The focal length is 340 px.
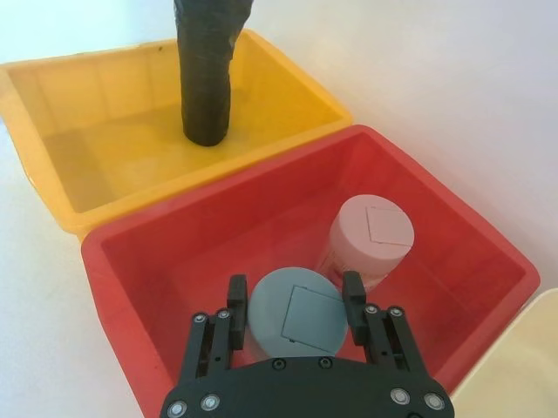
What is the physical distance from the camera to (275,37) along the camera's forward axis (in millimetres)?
482

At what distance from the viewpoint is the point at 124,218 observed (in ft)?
0.68

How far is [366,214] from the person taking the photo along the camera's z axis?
222 millimetres

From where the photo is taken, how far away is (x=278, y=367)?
0.337 feet

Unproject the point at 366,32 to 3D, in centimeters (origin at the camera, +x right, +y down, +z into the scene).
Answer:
(9.3, -19.1, 36.8)

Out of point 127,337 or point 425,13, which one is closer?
point 127,337

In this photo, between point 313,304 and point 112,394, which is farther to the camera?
point 112,394

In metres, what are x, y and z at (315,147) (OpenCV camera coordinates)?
(0.029, -0.051, 0.287)

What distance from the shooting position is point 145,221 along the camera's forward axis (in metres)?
0.21

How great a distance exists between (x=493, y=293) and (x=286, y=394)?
237 mm

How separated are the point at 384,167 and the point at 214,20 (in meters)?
0.18

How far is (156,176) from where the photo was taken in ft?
1.06

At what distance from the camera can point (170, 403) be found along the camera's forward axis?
94mm

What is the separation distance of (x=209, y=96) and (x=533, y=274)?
296 mm

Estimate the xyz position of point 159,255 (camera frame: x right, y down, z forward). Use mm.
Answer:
(-87, 33, 245)

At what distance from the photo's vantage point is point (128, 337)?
0.545ft

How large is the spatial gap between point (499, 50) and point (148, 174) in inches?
12.41

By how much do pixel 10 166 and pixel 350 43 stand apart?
36.3cm

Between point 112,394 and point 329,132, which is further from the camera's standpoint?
point 329,132

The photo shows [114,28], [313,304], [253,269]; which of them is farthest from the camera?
[114,28]

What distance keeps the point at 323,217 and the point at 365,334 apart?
197 millimetres

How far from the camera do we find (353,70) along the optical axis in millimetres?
395

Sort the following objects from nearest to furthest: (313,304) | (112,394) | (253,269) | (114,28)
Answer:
(313,304) < (112,394) < (253,269) < (114,28)
